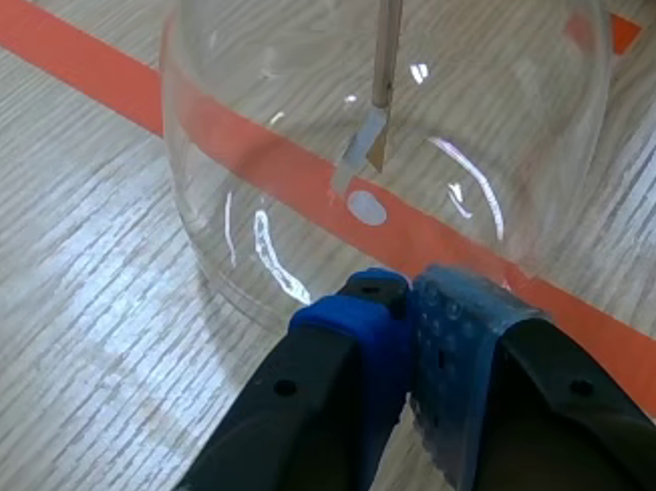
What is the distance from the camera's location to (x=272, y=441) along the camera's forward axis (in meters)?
0.080

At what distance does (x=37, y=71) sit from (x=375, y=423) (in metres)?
0.175

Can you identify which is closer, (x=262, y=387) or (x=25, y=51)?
(x=262, y=387)

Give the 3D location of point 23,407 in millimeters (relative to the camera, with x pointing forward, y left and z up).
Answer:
(179, 69, -37)

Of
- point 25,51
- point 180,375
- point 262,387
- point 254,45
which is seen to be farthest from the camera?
point 25,51

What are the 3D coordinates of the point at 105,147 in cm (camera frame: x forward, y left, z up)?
(22.4, 6.2, 2.7)

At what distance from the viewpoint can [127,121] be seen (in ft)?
0.754

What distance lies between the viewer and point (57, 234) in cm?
20.6

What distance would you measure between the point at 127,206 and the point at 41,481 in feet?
0.247

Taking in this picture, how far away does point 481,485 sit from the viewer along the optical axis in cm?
10.8

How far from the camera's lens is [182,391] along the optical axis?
183 millimetres

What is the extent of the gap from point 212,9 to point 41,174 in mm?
99

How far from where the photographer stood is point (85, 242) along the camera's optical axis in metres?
0.205

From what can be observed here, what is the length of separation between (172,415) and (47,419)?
0.091 feet

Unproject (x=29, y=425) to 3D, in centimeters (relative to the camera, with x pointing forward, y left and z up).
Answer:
(17.6, 6.7, -4.0)

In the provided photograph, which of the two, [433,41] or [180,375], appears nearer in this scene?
[433,41]

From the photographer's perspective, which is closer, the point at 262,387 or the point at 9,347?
the point at 262,387

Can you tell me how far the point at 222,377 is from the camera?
185 millimetres

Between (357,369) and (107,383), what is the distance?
98 millimetres

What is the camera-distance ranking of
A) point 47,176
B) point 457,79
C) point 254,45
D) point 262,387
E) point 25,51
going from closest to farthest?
point 262,387
point 254,45
point 457,79
point 47,176
point 25,51

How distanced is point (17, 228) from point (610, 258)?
157 mm

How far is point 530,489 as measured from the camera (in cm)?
9.2

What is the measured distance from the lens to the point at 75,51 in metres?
0.246
